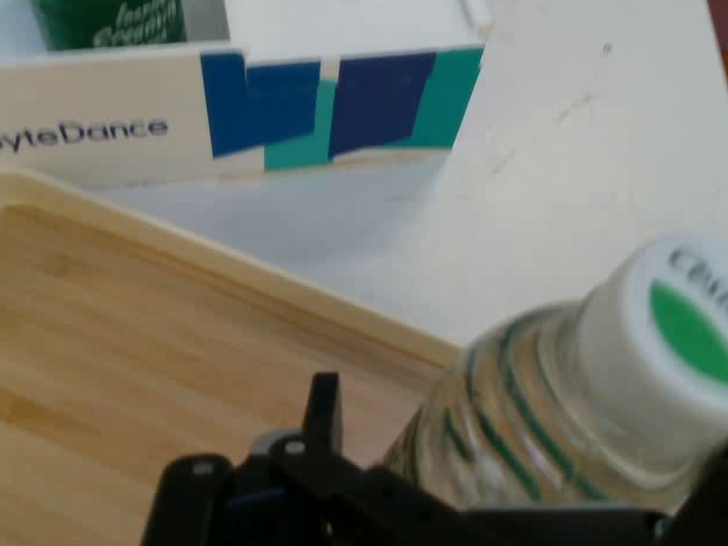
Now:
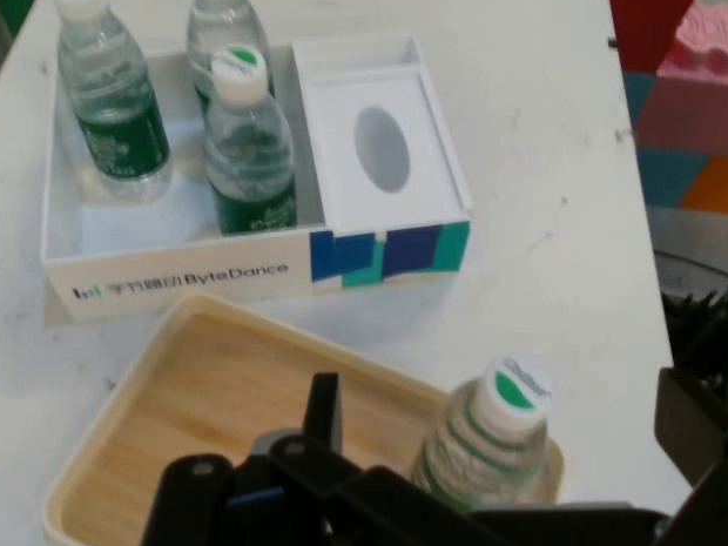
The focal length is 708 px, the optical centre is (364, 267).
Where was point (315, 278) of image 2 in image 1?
[218, 151]
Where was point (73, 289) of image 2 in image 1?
out of view
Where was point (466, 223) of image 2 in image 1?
[476, 52]
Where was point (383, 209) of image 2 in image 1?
[334, 25]
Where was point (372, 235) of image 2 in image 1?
[316, 66]
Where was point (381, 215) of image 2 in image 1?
[330, 35]
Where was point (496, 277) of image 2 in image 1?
[509, 159]
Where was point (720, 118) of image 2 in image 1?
out of view
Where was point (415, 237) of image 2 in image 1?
[388, 77]
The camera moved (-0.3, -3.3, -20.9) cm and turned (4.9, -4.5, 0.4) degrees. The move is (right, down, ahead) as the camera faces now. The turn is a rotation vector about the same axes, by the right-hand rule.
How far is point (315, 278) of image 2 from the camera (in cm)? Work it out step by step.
Same point in image 1: (218, 151)
Lens distortion: small
With the camera's turn undone = (218, 151) rotated by (-4.9, 4.5, -0.4) degrees = (276, 214)
Shift in y = 214 - 278 = -64 px
Pixels from centre = 214 - 267 = -53 px
Depth = (focal length * move down - pixels from centre * move ahead) / shift = (708 * (-3.3) - (-53) * (-20.9)) / (-64) = (-2336.4 - 1107.7) / (-64) = -3444.1 / (-64) = 53.8 cm
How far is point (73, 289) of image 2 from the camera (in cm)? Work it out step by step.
Same point in image 1: out of view, so can't triangulate
Depth ~ 49.7 cm
